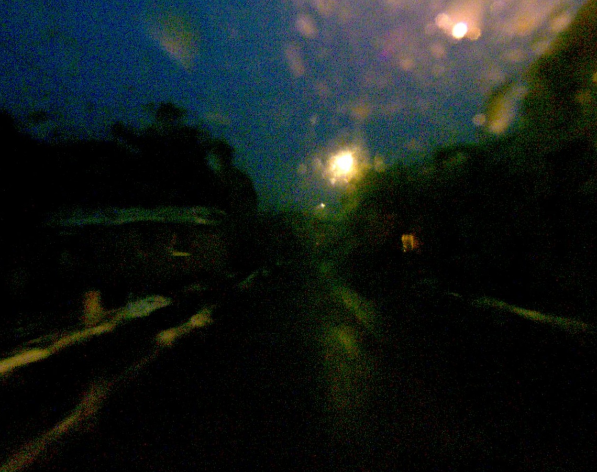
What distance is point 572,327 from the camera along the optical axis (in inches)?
365

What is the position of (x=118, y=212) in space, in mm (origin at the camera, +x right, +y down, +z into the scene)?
(-8051, -1023, 20487)

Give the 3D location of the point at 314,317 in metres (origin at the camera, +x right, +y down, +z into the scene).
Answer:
(0.31, 1.96, 11.41)

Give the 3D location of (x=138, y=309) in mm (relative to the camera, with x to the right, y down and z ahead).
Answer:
(-4971, 2265, 14119)

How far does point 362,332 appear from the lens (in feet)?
30.1

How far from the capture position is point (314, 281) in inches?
924

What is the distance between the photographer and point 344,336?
29.0 ft

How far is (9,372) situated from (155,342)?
260cm

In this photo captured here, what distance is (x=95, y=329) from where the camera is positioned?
28.6 feet

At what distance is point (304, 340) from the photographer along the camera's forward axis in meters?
8.49

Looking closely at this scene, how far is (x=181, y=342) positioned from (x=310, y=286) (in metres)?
11.7

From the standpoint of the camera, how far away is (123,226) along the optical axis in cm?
1972

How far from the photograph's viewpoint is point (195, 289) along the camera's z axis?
19338 millimetres

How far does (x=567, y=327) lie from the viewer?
9.31m
